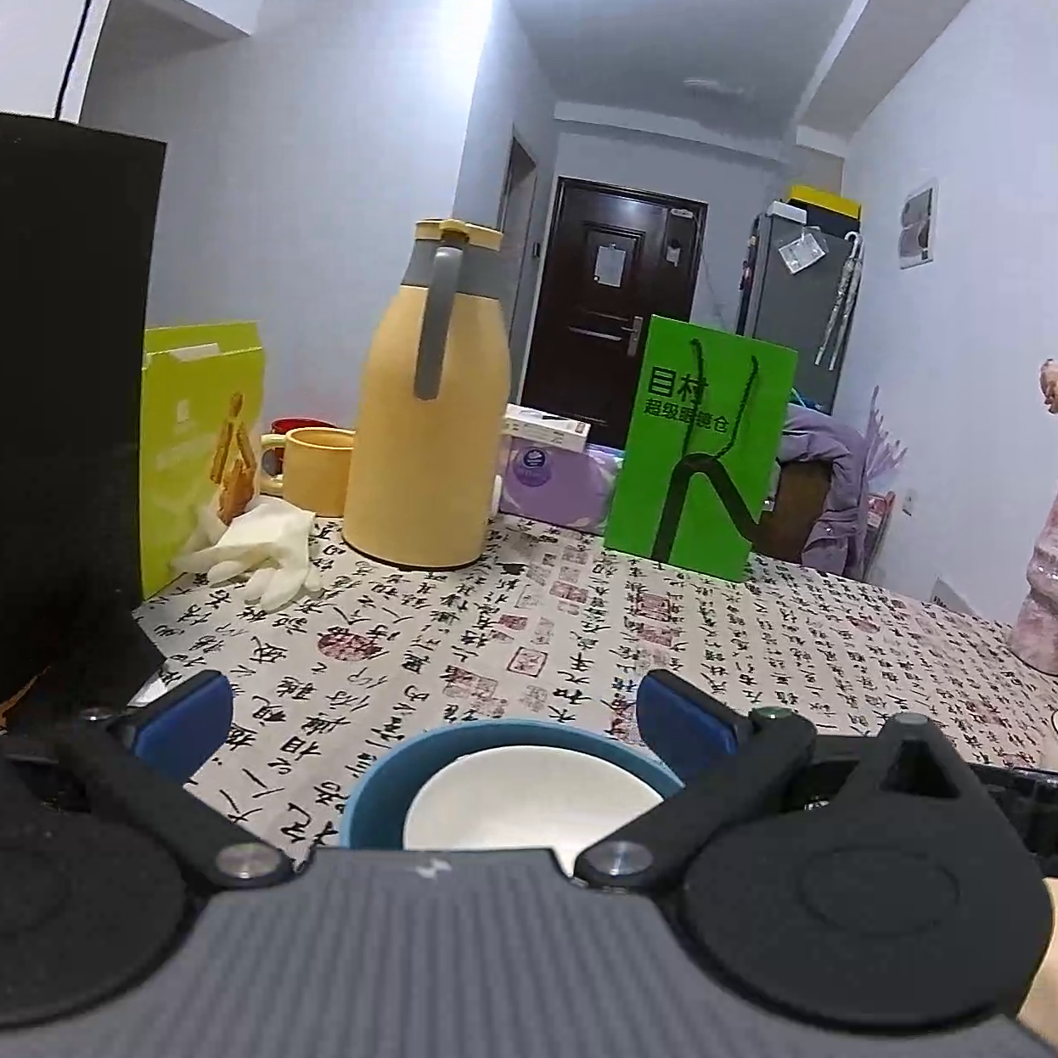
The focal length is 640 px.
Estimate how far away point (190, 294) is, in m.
3.22
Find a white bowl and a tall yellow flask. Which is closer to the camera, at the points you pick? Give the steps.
White bowl: at (529, 808), depth ≈ 24.2 cm
Tall yellow flask: at (431, 422), depth ≈ 54.5 cm
Comparison: 24.2 < 54.5
Answer: white bowl
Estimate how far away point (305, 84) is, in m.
2.72
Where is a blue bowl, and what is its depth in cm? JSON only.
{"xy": [385, 791], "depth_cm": 23.0}
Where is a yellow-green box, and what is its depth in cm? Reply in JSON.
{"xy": [194, 464], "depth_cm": 48.7}
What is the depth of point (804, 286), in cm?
267.9
